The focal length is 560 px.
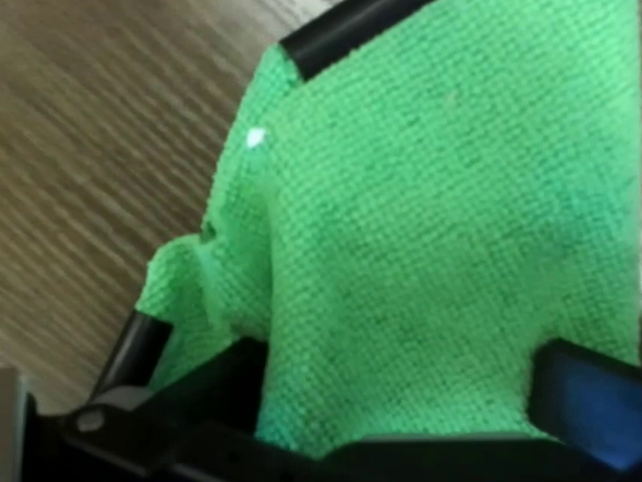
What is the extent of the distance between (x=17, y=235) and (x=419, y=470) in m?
0.137

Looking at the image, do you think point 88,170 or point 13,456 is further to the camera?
point 88,170

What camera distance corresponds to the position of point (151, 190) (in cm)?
16.3

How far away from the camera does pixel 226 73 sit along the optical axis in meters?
0.162

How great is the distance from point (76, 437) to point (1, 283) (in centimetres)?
9.6

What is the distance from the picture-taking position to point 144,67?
161 millimetres

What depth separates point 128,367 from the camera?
0.139 m

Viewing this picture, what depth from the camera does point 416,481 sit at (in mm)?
86

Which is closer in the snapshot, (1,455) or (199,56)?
(1,455)

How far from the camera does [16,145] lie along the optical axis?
0.162 m

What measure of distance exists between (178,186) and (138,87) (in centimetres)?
3.1

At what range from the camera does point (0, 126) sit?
0.530ft

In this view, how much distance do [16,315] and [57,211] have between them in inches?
1.38

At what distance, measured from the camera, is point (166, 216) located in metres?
0.164

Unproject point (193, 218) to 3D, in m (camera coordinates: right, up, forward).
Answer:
(-0.038, 0.007, 0.164)

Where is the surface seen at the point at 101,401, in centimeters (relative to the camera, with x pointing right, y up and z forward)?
(-4.1, -3.0, 10.0)

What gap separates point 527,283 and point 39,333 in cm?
14.2

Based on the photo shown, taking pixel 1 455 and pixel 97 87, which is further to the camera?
pixel 97 87

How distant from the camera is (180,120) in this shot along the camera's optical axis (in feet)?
0.533

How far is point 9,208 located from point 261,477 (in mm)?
127

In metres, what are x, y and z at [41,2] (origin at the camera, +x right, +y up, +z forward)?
(-0.081, 0.069, 0.159)
